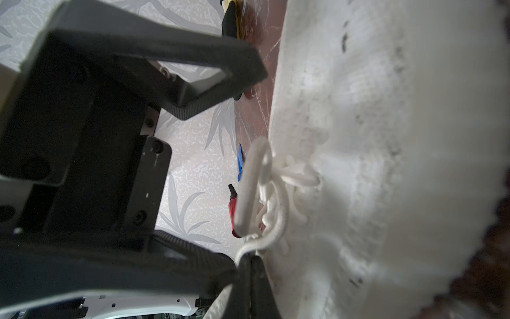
From the hand's current position, the sneaker at column 386, row 165 is to the right.
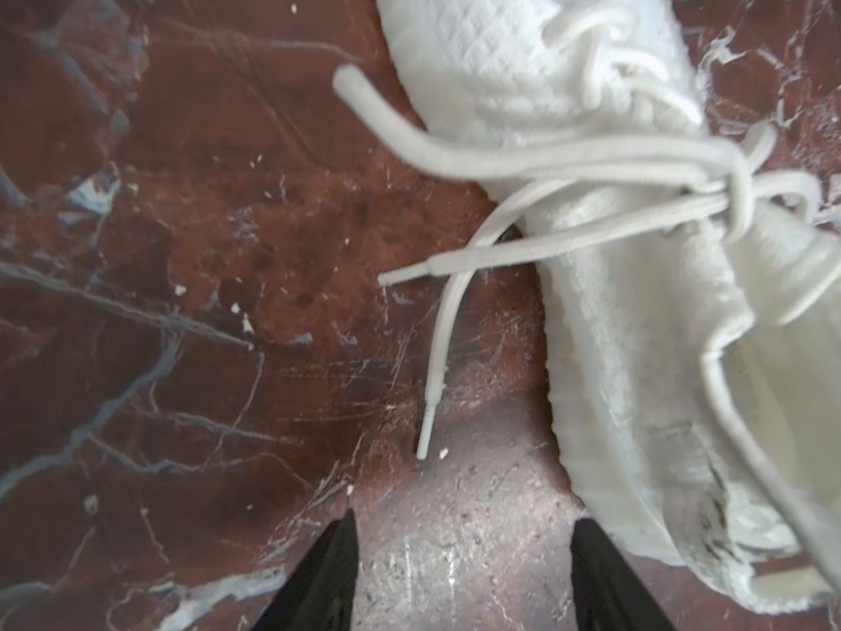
From the hand's current position, the knot at column 738, row 184 is to the right.
